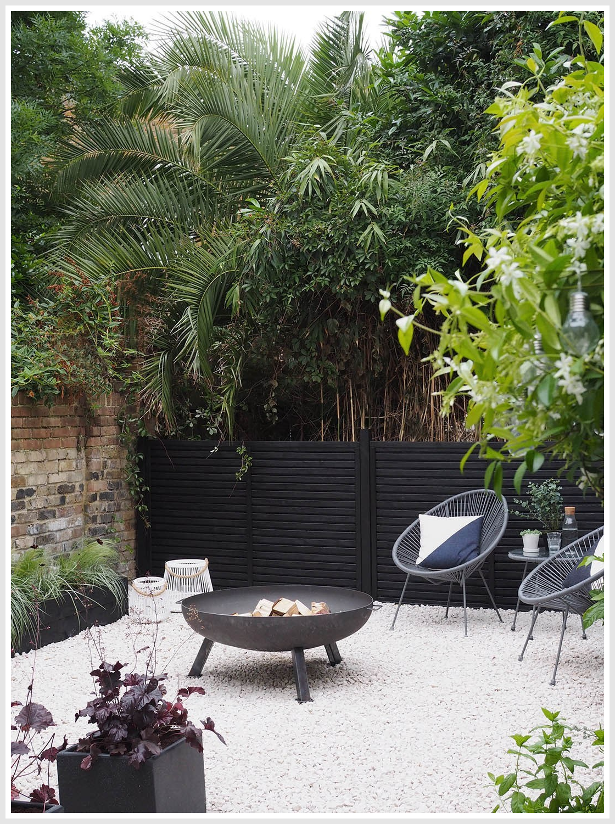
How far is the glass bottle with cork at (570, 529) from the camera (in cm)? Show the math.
Edge pixels: (568, 506), (568, 545)
Real span ≈ 28.3 cm
Span in pixels = 545 − 506 = 39 px
Focal length ≈ 770 px
Distance = focal length × real span ÷ span in pixels = 770 × 28.3 ÷ 39 = 558.7 cm
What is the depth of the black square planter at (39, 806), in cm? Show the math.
Edge pixels: (10, 806), (61, 807)
Real span ≈ 13.9 cm
Span in pixels = √((61 − 10)² + (807 − 806)²) = 51 px
Distance = focal length × real span ÷ span in pixels = 770 × 13.9 ÷ 51 = 209.9 cm
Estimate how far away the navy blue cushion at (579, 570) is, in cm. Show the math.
Edge pixels: (597, 542), (562, 586)
Real span ≈ 34.9 cm
Span in pixels = √((597 − 562)² + (586 − 542)²) = 56 px
Distance = focal length × real span ÷ span in pixels = 770 × 34.9 ÷ 56 = 479.9 cm
